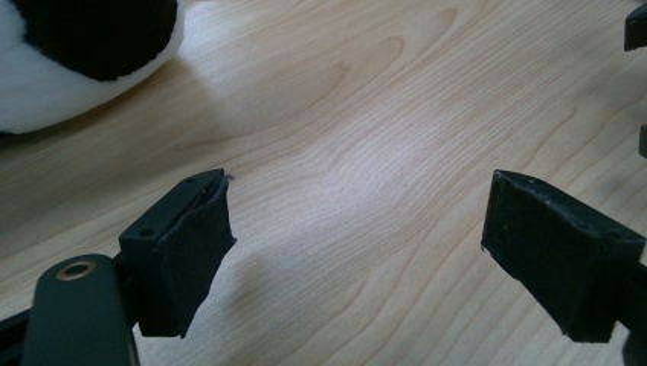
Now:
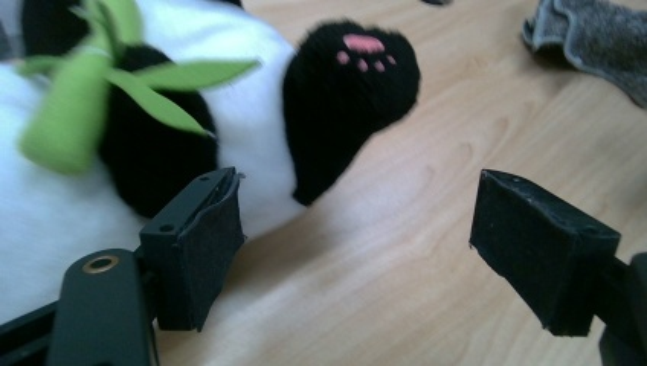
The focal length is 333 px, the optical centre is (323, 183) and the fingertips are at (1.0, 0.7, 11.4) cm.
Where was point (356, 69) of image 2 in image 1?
out of view
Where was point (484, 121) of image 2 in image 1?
[425, 12]
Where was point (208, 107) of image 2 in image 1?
out of view
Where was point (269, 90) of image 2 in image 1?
out of view
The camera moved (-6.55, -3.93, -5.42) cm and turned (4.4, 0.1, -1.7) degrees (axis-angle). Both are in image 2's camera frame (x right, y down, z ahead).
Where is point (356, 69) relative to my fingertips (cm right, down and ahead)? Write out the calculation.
In image 1: out of view, so can't triangulate
Depth ≈ 12.1 cm
Right of the camera = (x - centre x) · depth / focal length = (356 - 323) · 12.1 / 333 = 1.2 cm
Down from the camera = (y - centre y) · depth / focal length = (69 - 183) · 12.1 / 333 = -4.1 cm
Offset = (right, down, depth) - fingertips = (1.2, -4.1, 12.1) - (1.0, 0.7, 11.4) = (0.2, -4.8, 0.7) cm
If I closed now, would that point be between the fingertips? no
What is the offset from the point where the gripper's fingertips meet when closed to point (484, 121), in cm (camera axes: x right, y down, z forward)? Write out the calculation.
In image 1: (425, 12)
Lens distortion: small
Corrected for the turn = (425, 12) rotated by (-4.4, -0.1, 1.7) degrees = (425, 46)
Parallax in y = 46 - 121 = -75 px
Pixels from centre = 46 - 183 = -137 px
Depth = (focal length · move down - pixels from centre · move ahead) / parallax = (333 · (-3.93) - (-137) · (-5.42)) / (-75) = (-1308.69 - 742.54) / (-75) = -2051.23 / (-75) = 27.3 cm
Right of the camera = (x - centre x) · depth / focal length = (484 - 323) · 27.3 / 333 = 13.2 cm
Down from the camera = (y - centre y) · depth / focal length = (121 - 183) · 27.3 / 333 = -5.1 cm
Offset = (right, down, depth) - fingertips = (13.2, -5.1, 27.3) - (1.0, 0.7, 11.4) = (12.2, -5.8, 15.9) cm
If I closed now, would that point be between the fingertips? no
